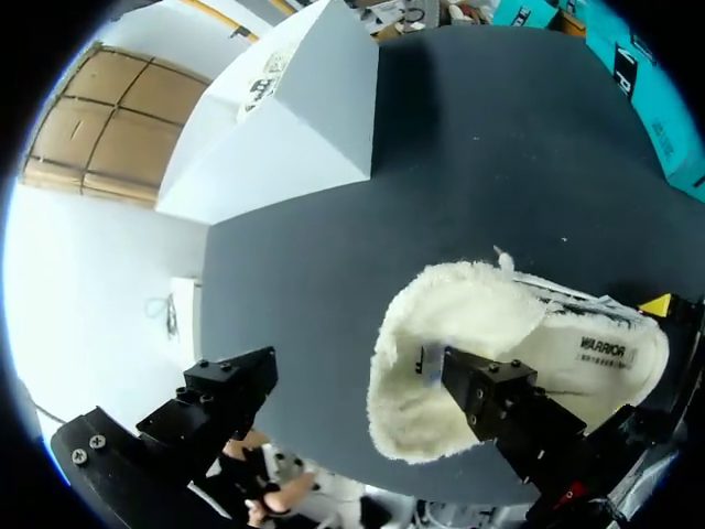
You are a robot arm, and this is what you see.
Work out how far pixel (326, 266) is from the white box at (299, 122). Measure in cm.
14.8cm
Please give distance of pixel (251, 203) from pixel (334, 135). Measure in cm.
17.4cm
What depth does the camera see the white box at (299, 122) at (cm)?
14.2cm
